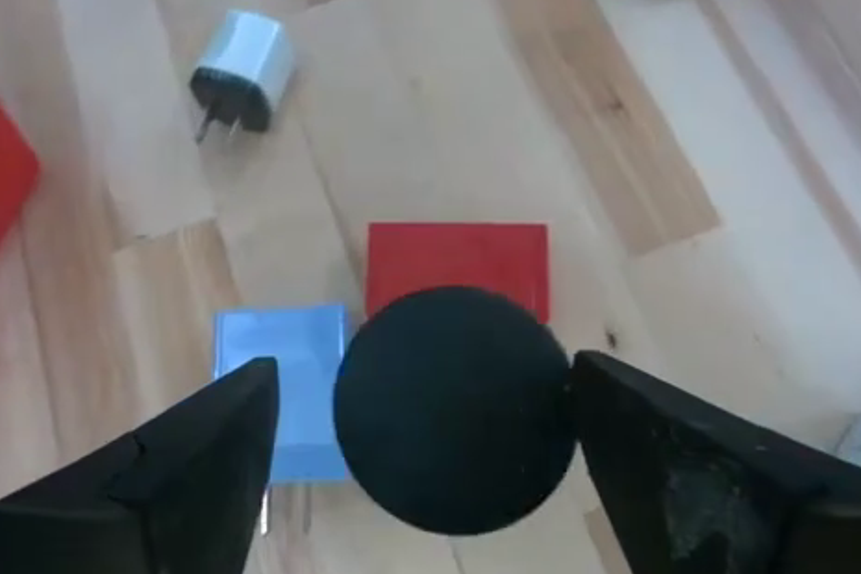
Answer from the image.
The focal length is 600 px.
Sliding the black round disc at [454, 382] over to the red block at [487, 256] would move it in the image in this vertical direction: up.
The depth of the red block at [487, 256] relative to the black round disc, from the camera's perspective: farther.
